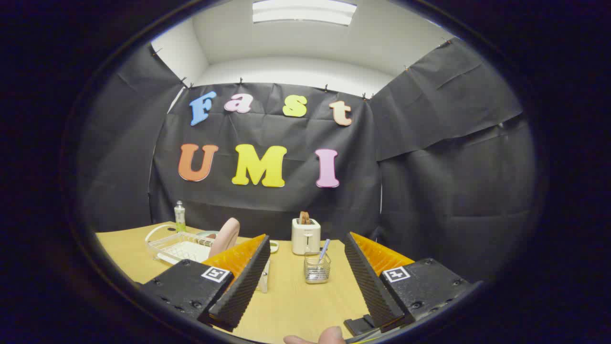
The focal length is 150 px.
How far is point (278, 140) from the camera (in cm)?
106.2
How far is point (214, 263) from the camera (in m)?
0.07
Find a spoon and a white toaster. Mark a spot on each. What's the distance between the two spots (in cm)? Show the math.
Spoon: at (324, 249), depth ≈ 42.5 cm
White toaster: at (305, 236), depth ≈ 61.1 cm
Gap in the image plane ≈ 7.4 cm
Depth gap = 61.1 − 42.5 = 18.6 cm
Straight-line distance = √(gap in the image plane² + depth gap²) = √(7.4² + 18.6²) = 20.0 cm
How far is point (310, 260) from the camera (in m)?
0.40
